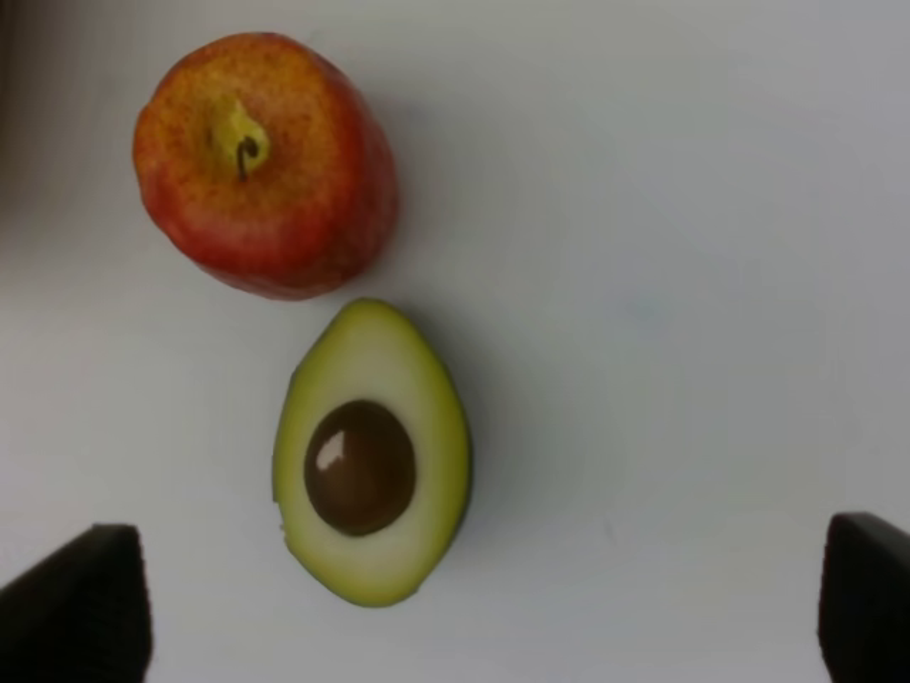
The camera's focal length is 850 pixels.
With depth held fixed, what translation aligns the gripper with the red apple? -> Left by 2.3 inches, up by 1.1 inches
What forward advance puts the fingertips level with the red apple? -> 5.9 inches
